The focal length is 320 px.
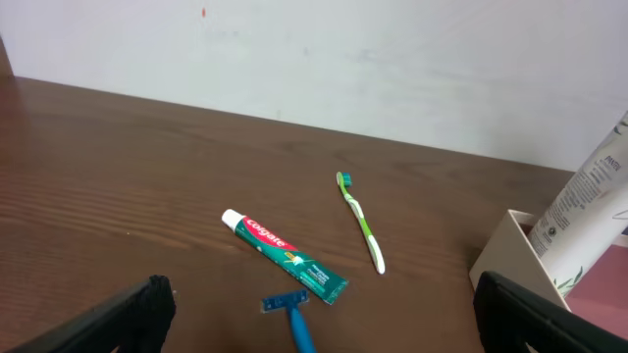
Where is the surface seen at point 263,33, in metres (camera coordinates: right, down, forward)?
(-0.090, -0.240, 0.531)

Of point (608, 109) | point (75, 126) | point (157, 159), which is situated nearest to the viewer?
point (157, 159)

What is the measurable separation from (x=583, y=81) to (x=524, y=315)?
661 mm

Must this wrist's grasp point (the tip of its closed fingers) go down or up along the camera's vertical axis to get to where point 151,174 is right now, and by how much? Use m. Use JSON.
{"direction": "up", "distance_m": 0.038}

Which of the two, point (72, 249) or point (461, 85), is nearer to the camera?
point (72, 249)

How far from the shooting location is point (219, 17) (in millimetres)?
520

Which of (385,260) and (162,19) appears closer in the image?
(385,260)

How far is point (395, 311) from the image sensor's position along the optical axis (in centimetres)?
29.4

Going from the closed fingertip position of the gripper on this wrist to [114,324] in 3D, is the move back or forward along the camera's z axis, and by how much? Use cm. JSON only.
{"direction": "back", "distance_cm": 2.6}

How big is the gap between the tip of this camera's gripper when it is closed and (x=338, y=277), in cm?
21.5

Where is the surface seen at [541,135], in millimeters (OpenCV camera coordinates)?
(429, -79, 605)

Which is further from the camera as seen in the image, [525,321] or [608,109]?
[608,109]

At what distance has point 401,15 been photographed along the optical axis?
1.658 ft

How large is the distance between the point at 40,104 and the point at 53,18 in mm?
152

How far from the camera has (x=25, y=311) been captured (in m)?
0.237

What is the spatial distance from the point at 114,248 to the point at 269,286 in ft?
0.499

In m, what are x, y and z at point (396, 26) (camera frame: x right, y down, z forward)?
(0.130, -0.244, 0.515)

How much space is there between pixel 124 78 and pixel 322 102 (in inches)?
14.51

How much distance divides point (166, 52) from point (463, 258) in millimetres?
568

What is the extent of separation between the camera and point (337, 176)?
47.7 centimetres

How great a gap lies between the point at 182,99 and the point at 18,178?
0.973 ft

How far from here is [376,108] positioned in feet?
1.939

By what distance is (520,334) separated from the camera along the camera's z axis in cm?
7.4

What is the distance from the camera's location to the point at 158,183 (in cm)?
39.3

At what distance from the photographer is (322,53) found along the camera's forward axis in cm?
54.2

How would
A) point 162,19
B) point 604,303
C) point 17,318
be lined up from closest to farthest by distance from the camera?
point 17,318 < point 604,303 < point 162,19

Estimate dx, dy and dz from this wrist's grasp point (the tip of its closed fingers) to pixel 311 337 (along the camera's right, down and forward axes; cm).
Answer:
(-0.4, 9.7, 16.3)
